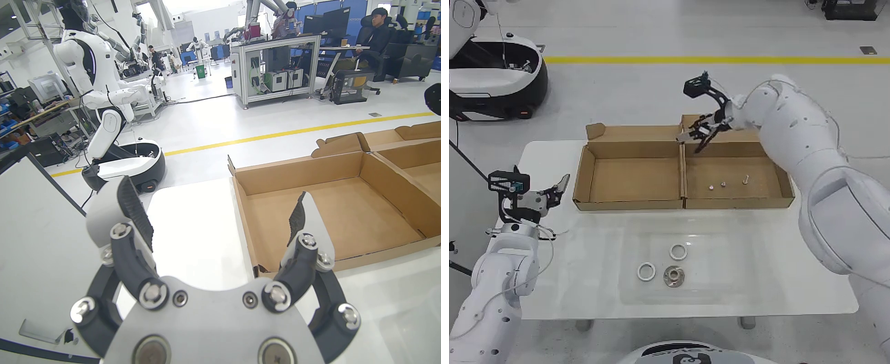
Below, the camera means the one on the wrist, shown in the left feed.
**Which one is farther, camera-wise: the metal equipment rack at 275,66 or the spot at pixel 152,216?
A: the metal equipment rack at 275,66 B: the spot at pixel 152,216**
A

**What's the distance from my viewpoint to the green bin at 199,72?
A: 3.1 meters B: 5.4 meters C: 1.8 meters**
B

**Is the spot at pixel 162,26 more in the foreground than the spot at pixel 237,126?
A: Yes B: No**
B

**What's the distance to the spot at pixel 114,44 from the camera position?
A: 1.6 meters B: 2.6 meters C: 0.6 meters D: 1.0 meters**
B

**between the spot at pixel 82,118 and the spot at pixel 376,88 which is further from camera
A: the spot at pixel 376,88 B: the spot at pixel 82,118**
B

